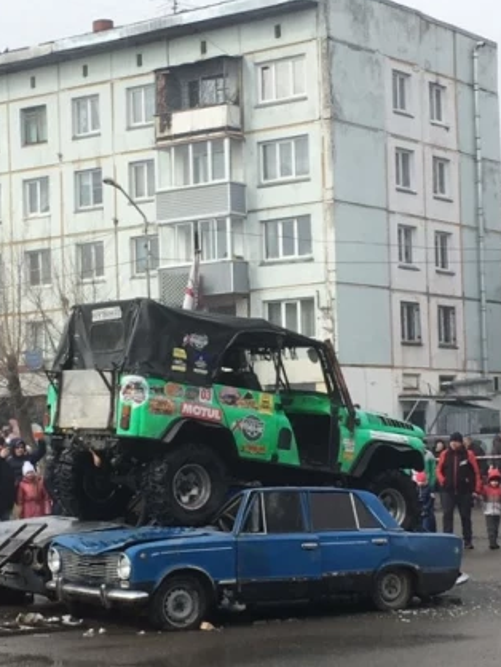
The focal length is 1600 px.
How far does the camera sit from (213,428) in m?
19.6

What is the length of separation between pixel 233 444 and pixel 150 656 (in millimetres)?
6769

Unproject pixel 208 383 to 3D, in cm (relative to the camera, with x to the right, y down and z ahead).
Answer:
(-52, 62, 1974)

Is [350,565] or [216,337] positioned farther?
[216,337]

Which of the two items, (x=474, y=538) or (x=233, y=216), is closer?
(x=474, y=538)

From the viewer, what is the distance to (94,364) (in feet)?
64.5

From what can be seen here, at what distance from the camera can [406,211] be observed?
5707 cm

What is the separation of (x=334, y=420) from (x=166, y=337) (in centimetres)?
298

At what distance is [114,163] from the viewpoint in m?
58.9

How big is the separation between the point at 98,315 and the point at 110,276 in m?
38.1

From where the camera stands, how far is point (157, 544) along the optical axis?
14673 millimetres

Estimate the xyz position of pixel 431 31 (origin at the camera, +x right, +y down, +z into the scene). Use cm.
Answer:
(660, -1102, 5869)

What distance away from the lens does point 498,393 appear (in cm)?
5629

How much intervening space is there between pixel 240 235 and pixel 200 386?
36358 mm

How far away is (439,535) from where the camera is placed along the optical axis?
16.8 metres

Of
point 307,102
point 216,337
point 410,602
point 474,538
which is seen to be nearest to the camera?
point 410,602

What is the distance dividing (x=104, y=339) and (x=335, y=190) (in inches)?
1367

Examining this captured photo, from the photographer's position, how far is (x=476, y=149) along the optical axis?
198 feet

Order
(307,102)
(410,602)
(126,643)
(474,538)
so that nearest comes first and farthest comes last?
(126,643) < (410,602) < (474,538) < (307,102)

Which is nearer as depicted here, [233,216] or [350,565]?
[350,565]

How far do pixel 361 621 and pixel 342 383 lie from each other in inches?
230

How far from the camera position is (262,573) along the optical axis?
15.2 metres

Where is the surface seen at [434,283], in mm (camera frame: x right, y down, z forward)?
(6695, -1824, 58315)
